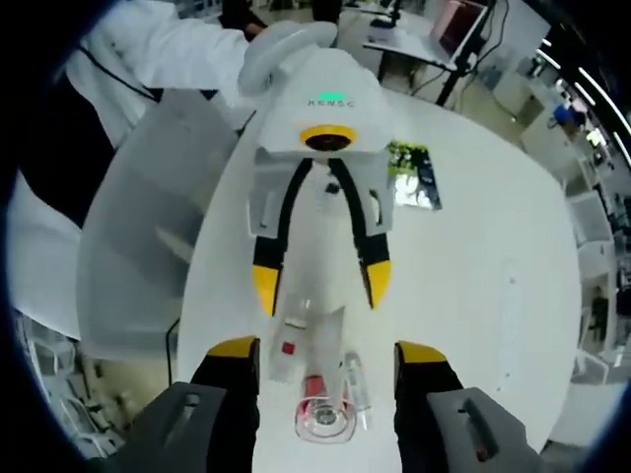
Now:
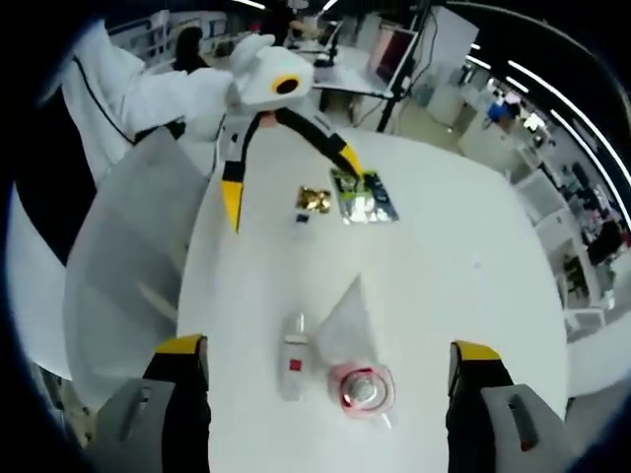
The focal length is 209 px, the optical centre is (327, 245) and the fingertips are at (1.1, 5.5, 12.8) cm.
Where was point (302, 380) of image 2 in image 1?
[293, 364]
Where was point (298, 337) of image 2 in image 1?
[297, 321]
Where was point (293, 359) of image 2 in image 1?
[287, 342]
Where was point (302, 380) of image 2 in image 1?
[293, 364]
